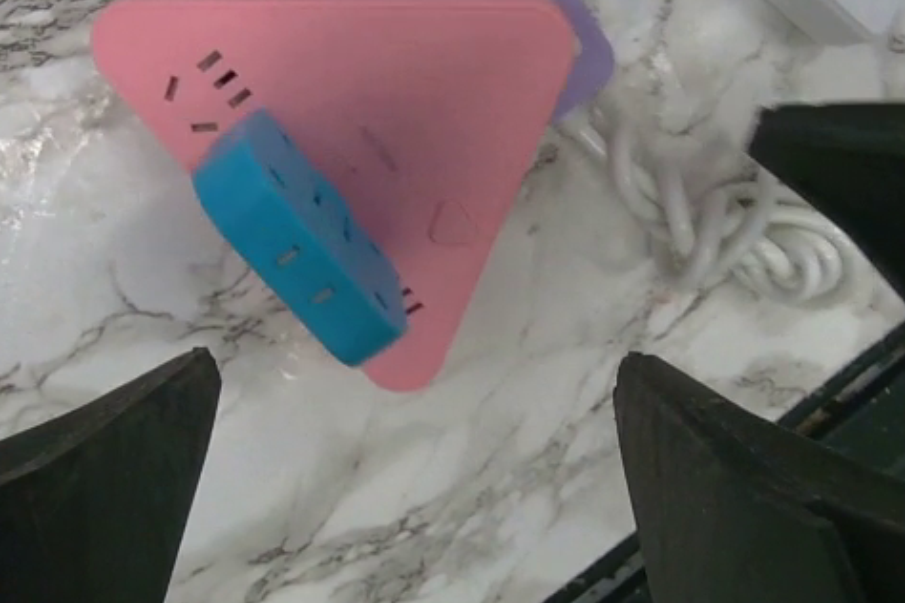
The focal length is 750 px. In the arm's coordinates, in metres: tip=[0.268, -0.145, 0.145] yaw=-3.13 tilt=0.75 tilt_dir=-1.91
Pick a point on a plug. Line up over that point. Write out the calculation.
Plug: at (268, 201)
Spot straight below the gripper: (377, 332)
Offset right in the image ≈ -0.026 m
Offset up in the image ≈ 0.033 m
Image right, in the arm's axes = (cos(yaw), sin(yaw)) = (cos(-3.13), sin(-3.13)) = (-1.000, -0.012)
Image up, in the arm's axes = (-sin(yaw), cos(yaw)) = (0.012, -1.000)
Move = offset right * image right + offset up * image up = -0.026 * (-1.000, -0.012) + 0.033 * (0.012, -1.000) = (0.026, -0.033) m
Goal = tip + move = (0.268, -0.145) + (0.026, -0.033) = (0.294, -0.178) m
Distance to move = sqrt(0.026^2 + (-0.033)^2) = 0.042 m
Lined up to begin with (within 0.02 m)? 0.042 >= 0.02, so no
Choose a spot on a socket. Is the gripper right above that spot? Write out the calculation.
Socket: at (420, 124)
Spot straight below the gripper: (377, 332)
Offset right in the image ≈ 0.022 m
Offset up in the image ≈ 0.051 m
Image right, in the arm's axes = (cos(yaw), sin(yaw)) = (cos(-3.13), sin(-3.13)) = (-1.000, -0.012)
Image up, in the arm's axes = (-sin(yaw), cos(yaw)) = (0.012, -1.000)
Move = offset right * image right + offset up * image up = 0.022 * (-1.000, -0.012) + 0.051 * (0.012, -1.000) = (-0.021, -0.051) m
Goal = tip + move = (0.268, -0.145) + (-0.021, -0.051) = (0.247, -0.196) m
Distance to move = sqrt((-0.021)^2 + (-0.051)^2) = 0.055 m
Lined up (within 0.02 m)? 0.055 >= 0.02, so no
